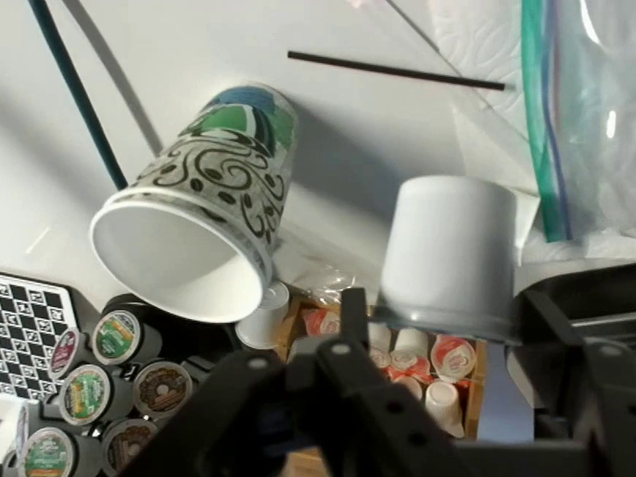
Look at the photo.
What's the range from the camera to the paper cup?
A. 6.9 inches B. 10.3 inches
B
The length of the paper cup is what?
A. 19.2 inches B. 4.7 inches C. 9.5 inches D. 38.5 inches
B
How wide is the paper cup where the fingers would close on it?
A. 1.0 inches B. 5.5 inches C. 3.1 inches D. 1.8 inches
C
